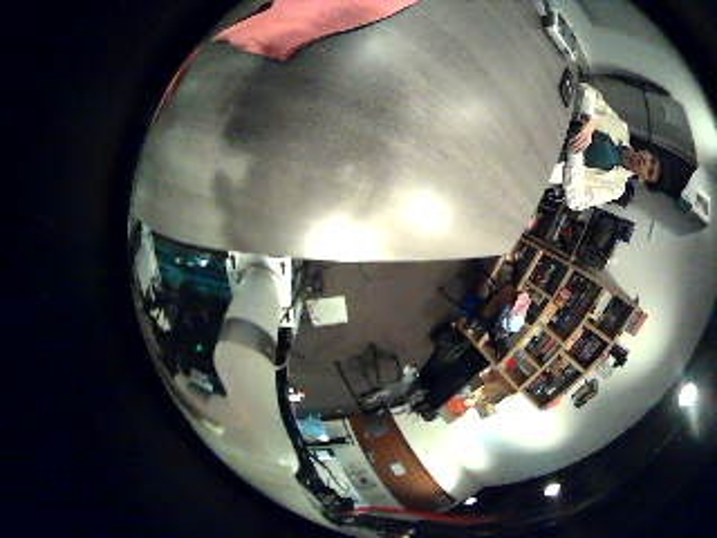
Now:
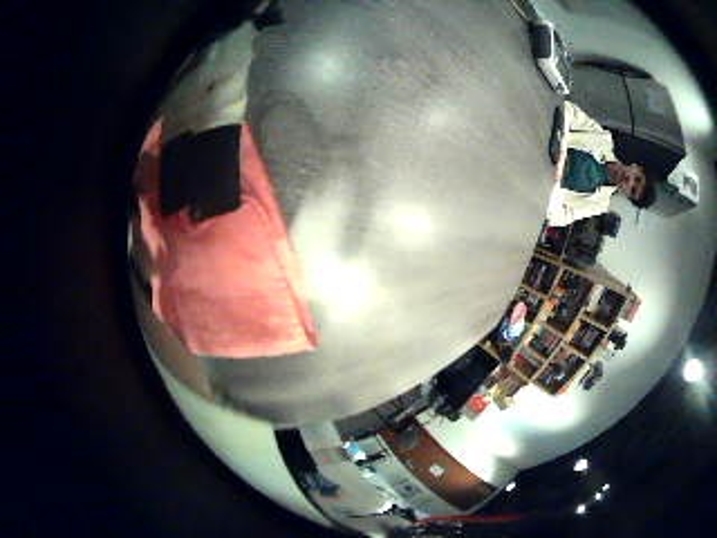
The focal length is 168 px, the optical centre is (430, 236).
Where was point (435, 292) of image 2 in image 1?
[461, 95]
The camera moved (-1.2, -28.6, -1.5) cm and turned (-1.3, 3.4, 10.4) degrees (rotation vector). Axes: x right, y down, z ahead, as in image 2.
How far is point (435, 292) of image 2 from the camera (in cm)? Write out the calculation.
In image 1: (461, 95)
Lens distortion: too large to triangulate
Depth by eye ≈ 20.8 cm
